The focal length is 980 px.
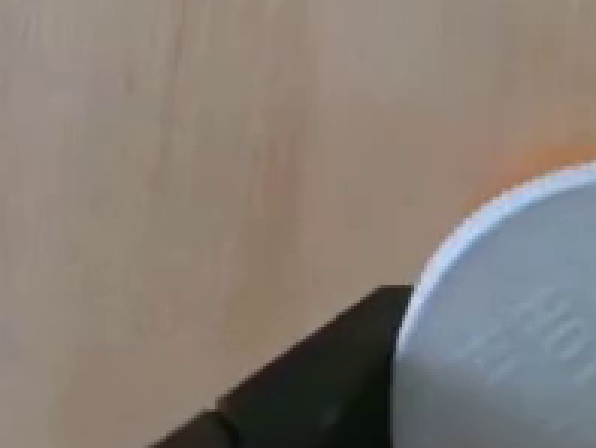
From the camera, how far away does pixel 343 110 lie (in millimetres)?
162

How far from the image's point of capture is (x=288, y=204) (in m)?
0.166

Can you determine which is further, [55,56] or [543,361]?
[55,56]

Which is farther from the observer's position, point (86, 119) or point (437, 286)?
point (86, 119)

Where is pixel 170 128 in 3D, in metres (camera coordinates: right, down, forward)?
(-0.020, -0.016, 0.168)

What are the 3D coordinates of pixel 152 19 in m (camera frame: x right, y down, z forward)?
(-0.022, -0.033, 0.166)

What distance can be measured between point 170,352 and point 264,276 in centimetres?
2.0

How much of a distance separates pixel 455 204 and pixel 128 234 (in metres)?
0.054

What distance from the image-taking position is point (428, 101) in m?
0.159

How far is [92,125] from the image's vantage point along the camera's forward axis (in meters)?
0.171

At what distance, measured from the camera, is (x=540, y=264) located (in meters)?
0.082

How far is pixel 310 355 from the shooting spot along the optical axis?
8.8 centimetres

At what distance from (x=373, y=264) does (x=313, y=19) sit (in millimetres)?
41

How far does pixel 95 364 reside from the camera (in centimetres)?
17.7

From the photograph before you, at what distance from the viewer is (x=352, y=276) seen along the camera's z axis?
0.166 metres

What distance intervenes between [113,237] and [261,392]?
9.6cm

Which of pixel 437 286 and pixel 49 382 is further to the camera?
pixel 49 382

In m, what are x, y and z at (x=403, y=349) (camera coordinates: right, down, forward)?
(0.009, 0.011, 0.086)

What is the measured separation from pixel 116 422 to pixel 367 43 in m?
0.076

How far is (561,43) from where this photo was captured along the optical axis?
0.153 m

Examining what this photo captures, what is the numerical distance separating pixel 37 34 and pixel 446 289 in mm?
107
